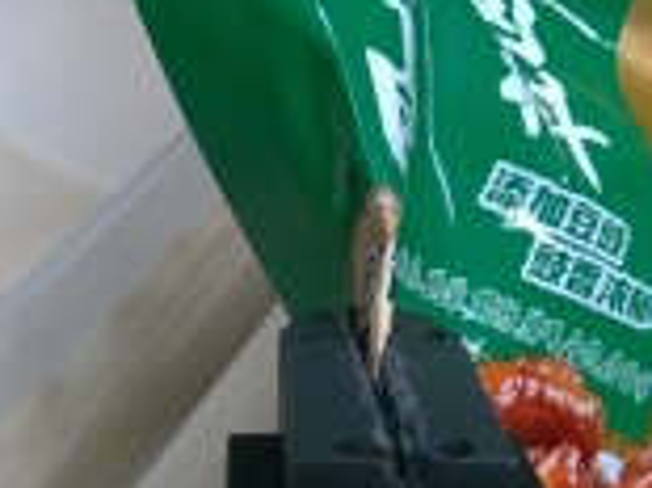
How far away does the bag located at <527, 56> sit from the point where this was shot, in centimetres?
12.8 centimetres, roughly.

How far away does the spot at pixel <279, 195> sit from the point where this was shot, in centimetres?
11.6 centimetres, roughly.

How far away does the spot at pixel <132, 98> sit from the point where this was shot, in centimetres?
20.7 centimetres, roughly.

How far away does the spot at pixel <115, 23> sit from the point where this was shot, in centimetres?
19.3 centimetres, roughly.

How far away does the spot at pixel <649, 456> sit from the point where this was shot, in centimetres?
13.7 centimetres, roughly.

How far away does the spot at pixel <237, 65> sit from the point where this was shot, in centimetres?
10.6 centimetres, roughly.

